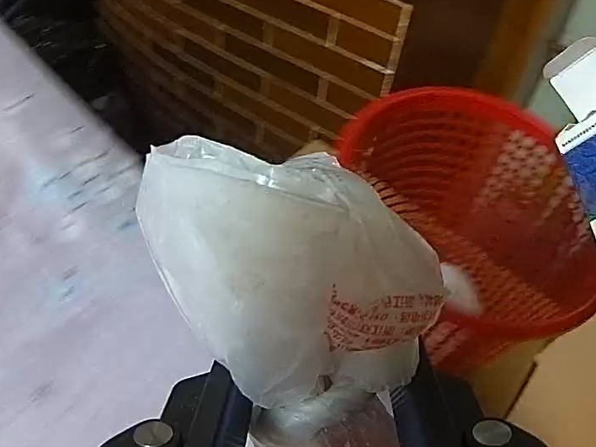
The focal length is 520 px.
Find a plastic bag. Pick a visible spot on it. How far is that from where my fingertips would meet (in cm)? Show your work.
Where the fingertips would meet: at (322, 334), depth ≈ 13.1 cm
Plastic bag: at (285, 265), depth ≈ 7.8 cm
Forward = object depth - fingertip depth = 7.8 - 13.1 = -5.3 cm
Right of the fingertips ≈ -0.5 cm
Down from the fingertips ≈ -2.5 cm
Distance = √(forward² + right² + down²) = √((-5.3)² + (-0.5)² + (-2.5)²) = 5.9 cm
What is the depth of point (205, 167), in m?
0.09
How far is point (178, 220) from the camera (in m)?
0.09
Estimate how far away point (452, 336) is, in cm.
27.7
